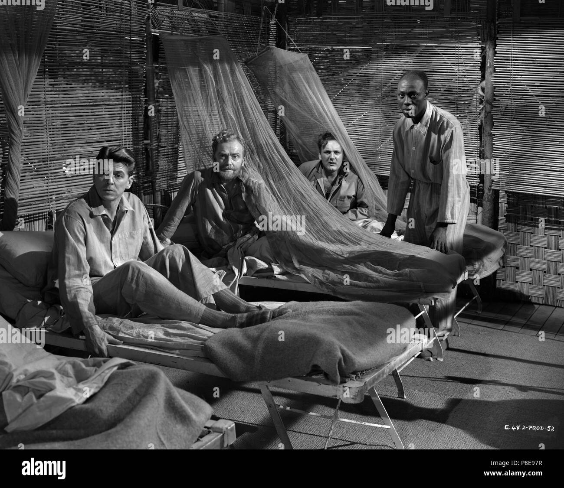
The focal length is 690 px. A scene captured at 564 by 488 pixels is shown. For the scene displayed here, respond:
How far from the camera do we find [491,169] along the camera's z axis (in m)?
5.27

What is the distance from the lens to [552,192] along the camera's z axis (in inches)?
199

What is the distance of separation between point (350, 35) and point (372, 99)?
57 cm

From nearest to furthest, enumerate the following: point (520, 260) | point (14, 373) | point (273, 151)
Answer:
point (14, 373) → point (273, 151) → point (520, 260)

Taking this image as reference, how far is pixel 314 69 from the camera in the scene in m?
5.42

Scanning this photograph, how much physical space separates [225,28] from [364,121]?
1.42 metres

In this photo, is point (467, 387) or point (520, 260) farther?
point (520, 260)

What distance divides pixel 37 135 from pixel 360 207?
93.7 inches

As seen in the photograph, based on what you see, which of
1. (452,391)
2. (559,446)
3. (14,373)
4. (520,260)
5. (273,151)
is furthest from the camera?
(520,260)

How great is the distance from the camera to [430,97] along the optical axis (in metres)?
5.57

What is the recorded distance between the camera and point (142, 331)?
3.20 metres

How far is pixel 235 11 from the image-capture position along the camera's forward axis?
18.8 feet

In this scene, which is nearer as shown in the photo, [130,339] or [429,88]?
[130,339]

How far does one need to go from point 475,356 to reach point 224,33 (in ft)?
10.1

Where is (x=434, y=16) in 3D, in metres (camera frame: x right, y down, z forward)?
(1.20, -1.79, 5.45)

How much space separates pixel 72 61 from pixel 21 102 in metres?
0.61

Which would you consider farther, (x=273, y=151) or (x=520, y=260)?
(x=520, y=260)

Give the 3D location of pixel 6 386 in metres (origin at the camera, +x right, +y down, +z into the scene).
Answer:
(-0.95, 0.49, 2.38)

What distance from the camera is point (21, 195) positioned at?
3.85 m

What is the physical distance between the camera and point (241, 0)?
574cm

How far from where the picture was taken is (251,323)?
10.5 ft

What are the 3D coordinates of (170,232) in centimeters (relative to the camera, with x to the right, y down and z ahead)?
(-70, -7, 432)

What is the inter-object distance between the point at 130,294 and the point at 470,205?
314 cm
